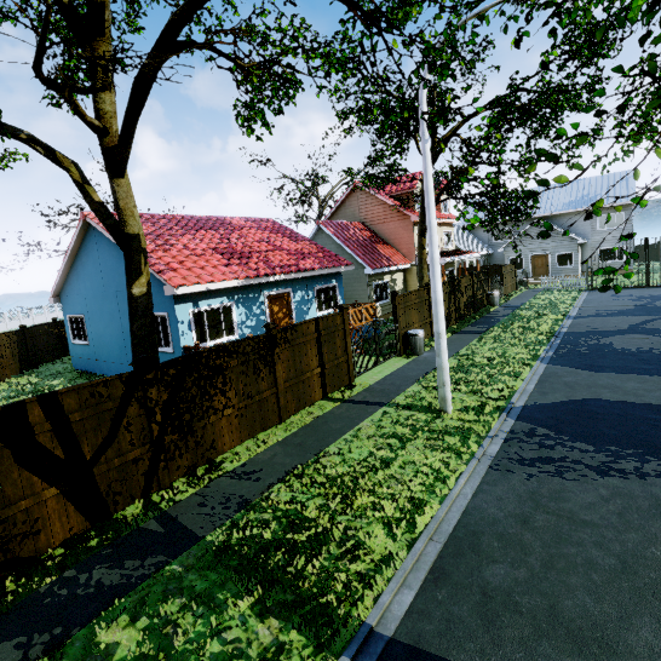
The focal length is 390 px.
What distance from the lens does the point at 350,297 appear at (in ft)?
78.9

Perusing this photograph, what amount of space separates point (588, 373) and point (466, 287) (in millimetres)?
11025

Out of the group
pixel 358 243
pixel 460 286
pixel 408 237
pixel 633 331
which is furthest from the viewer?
pixel 408 237

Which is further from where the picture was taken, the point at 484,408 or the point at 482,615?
the point at 484,408

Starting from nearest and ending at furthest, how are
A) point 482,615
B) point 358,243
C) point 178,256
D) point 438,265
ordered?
point 482,615
point 438,265
point 178,256
point 358,243

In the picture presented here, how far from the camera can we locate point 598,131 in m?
3.90

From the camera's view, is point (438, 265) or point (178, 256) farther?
point (178, 256)

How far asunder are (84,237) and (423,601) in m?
17.3

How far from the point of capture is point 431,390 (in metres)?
11.7

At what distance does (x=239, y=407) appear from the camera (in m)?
9.00

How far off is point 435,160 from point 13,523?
69.7ft

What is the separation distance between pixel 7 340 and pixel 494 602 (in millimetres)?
22377

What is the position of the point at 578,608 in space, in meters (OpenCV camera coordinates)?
(2.75, 3.08, 4.66)

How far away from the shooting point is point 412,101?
57.6 feet

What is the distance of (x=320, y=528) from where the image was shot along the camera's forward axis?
6.09 metres

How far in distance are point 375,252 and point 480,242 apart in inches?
859

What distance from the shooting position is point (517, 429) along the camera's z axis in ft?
29.7

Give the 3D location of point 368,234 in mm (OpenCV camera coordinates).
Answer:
(2575, -6730, 26538)

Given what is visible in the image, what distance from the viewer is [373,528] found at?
20.3 feet

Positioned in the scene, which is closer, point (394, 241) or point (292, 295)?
point (292, 295)

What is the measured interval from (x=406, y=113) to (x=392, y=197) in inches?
799

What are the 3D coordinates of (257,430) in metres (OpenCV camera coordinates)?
(-1.81, 2.40, 9.53)

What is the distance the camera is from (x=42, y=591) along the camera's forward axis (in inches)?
211
